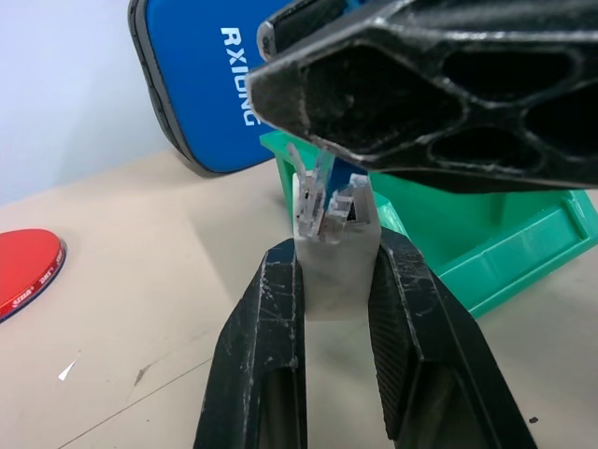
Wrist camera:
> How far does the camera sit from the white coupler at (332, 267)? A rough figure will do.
78 mm.
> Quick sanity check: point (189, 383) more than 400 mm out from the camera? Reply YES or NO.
NO.
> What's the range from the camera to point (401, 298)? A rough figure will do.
64 mm.
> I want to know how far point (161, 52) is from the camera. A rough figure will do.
321 mm.
